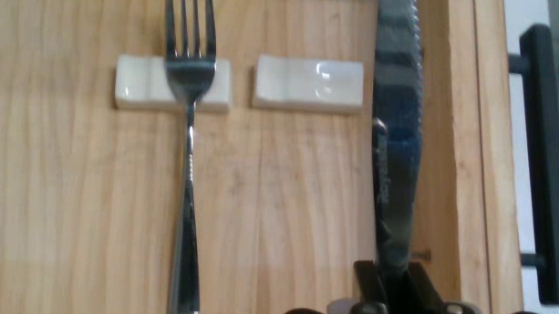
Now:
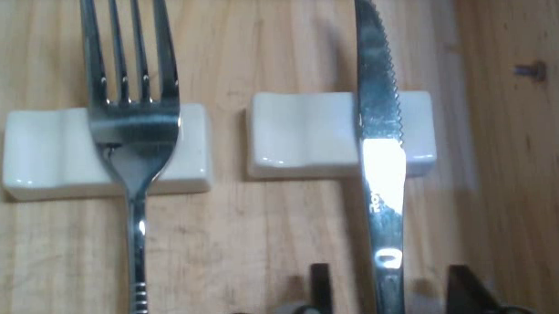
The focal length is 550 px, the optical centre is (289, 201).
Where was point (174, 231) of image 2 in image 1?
[208, 134]
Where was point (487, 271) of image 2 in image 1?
hidden
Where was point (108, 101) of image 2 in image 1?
[176, 53]
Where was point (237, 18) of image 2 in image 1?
[253, 9]
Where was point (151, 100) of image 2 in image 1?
[200, 55]
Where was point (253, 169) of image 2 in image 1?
[256, 101]
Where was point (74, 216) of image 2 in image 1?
[151, 121]
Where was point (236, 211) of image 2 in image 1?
[244, 126]
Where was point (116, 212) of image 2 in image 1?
[175, 121]
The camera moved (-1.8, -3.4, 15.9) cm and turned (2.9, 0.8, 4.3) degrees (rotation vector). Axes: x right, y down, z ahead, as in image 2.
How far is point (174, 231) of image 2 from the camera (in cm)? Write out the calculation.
Same point in image 1: (208, 134)
Lens distortion: small
Corrected for the turn = (208, 134) rotated by (-2.9, -0.8, -4.3) degrees = (197, 168)
Parallax in y = 168 - 231 = -63 px
Pixels from centre = 168 - 201 = -33 px
Depth = (focal length * move down - pixels from centre * move ahead) / parallax = (550 * (-3.4) - (-33) * 15.9) / (-63) = (-1870 - (-524.7)) / (-63) = -1345.3 / (-63) = 21.4 cm
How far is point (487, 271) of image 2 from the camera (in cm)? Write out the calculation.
Same point in image 1: hidden, so can't triangulate
Depth by eye ~ 22.9 cm
